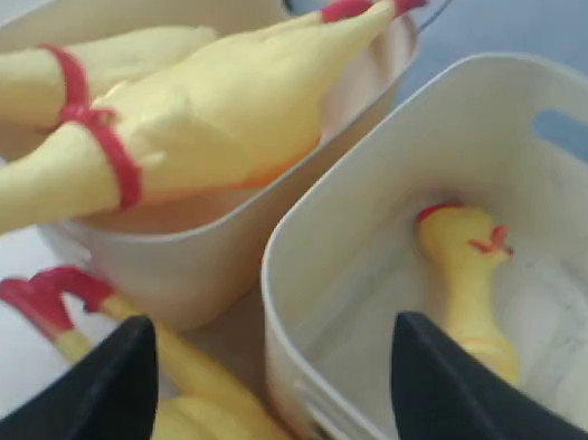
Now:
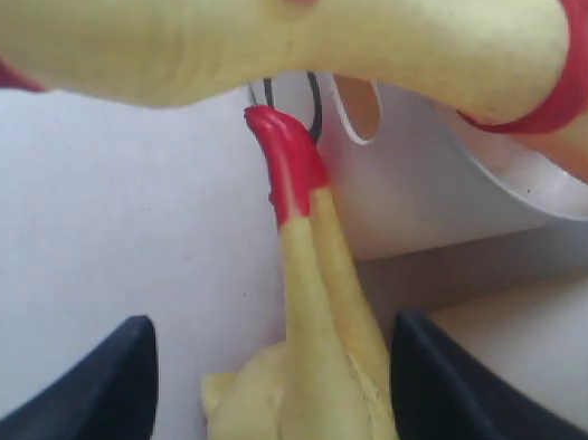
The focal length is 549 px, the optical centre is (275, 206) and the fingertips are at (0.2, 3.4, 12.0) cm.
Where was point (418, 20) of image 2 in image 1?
out of view
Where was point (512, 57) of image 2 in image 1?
[65, 176]
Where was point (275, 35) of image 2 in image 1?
out of view
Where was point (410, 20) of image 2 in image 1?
out of view
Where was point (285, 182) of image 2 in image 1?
[39, 320]
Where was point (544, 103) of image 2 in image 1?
[120, 182]
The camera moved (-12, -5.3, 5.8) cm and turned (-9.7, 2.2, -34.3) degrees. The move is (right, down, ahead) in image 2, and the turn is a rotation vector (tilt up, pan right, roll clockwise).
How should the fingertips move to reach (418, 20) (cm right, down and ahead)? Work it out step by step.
Match in image 1: out of view, so can't triangulate
Depth ~ 12.7 cm
Right of the camera = (x - centre x) * depth / focal length = (418 - 275) * 12.7 / 549 = 3.3 cm
Down from the camera = (y - centre y) * depth / focal length = (20 - 206) * 12.7 / 549 = -4.3 cm
From the fingertips = (right, down, depth) - fingertips = (3.3, -4.3, 12.7) - (0.2, 3.4, 12.0) = (3.1, -7.7, 0.7) cm
If I closed now, would that point be between the fingertips? no
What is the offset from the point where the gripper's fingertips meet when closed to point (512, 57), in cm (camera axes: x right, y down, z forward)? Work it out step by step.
Match in image 1: (65, 176)
Lens distortion: small
With the camera's turn undone = (65, 176) rotated by (9.7, -2.2, 34.3) degrees = (117, -42)
Shift in x = 117 - 512 = -395 px
Pixels from centre = 117 - 275 = -158 px
Depth = (focal length * move right - pixels from centre * move ahead) / shift = (549 * (-12) - (-158) * 5.8) / (-395) = (-6588 - (-916.4)) / (-395) = -5671.6 / (-395) = 14.4 cm
Right of the camera = (x - centre x) * depth / focal length = (512 - 275) * 14.4 / 549 = 6.2 cm
Down from the camera = (y - centre y) * depth / focal length = (57 - 206) * 14.4 / 549 = -3.9 cm
From the fingertips = (right, down, depth) - fingertips = (6.2, -3.9, 14.4) - (0.2, 3.4, 12.0) = (6.0, -7.3, 2.4) cm
If I closed now, would that point be between the fingertips? no
